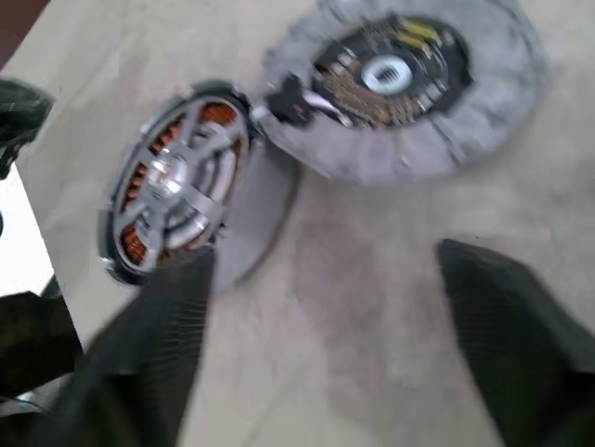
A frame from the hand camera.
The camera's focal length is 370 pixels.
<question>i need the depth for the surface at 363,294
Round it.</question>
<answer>Around 12 centimetres.</answer>
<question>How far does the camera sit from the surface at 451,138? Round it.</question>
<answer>It's roughly 12 centimetres from the lens.</answer>
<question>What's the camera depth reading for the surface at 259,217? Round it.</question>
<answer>I'd estimate 14 centimetres.</answer>
